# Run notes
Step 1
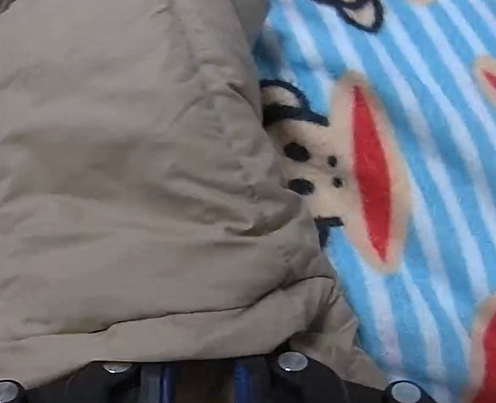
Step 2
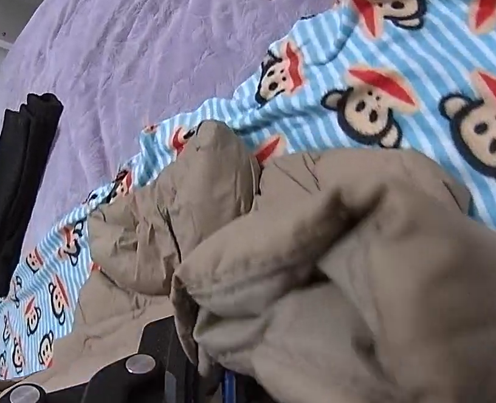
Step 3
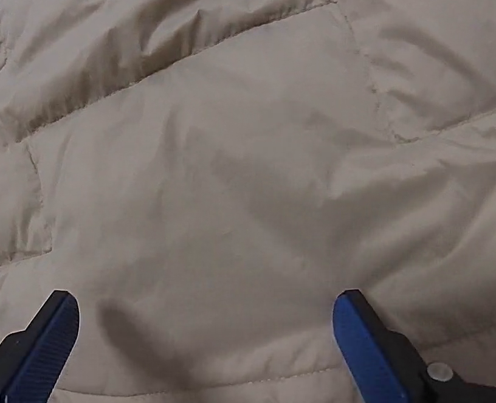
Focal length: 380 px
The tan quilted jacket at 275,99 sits 121 mm from the camera.
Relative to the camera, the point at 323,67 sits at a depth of 117 mm.
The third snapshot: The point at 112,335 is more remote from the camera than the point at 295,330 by 21 mm.
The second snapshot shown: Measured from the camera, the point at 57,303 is 571 mm away.
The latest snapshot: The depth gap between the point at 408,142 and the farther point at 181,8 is 21 mm.
